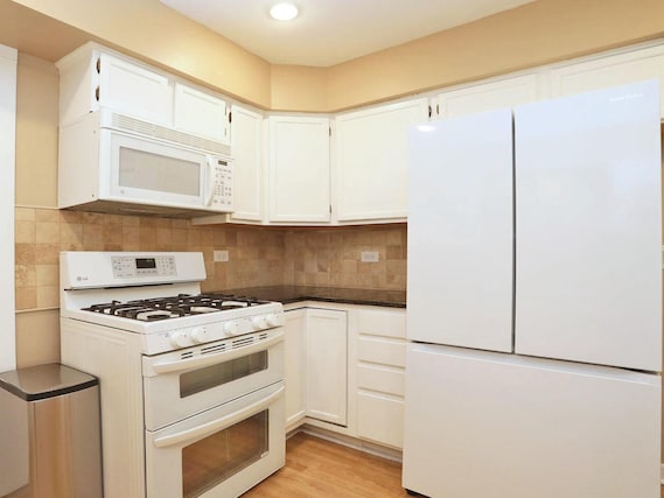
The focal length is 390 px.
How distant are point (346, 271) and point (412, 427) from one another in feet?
4.43

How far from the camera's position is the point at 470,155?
171cm

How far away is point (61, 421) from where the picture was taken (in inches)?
57.3

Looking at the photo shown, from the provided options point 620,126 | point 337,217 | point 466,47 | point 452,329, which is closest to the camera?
point 620,126

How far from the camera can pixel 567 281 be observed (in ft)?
4.96

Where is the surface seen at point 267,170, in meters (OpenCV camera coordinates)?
(-0.42, -0.51, 2.54)

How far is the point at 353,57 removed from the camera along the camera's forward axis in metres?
2.50

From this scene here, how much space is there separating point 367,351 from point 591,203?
1295 millimetres

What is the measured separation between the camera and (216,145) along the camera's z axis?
2105mm

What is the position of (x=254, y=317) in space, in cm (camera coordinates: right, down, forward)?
(-36, 32, 183)

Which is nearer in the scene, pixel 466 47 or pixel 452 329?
pixel 452 329

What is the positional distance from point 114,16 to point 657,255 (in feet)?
7.60

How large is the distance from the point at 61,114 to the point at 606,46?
2.56m

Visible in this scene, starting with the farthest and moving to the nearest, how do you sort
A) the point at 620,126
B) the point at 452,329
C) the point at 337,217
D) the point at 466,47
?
the point at 337,217
the point at 466,47
the point at 452,329
the point at 620,126

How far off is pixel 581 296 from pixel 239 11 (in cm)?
201

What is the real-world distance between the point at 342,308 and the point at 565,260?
1181mm

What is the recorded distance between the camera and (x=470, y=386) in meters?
1.68

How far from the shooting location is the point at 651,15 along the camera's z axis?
69.5 inches

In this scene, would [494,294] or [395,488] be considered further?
[395,488]

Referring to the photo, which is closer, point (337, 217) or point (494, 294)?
point (494, 294)

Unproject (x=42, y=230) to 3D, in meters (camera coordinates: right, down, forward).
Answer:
(-1.35, -0.09, 1.78)

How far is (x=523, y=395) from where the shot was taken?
5.19 ft

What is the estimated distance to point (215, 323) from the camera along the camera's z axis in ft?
5.35
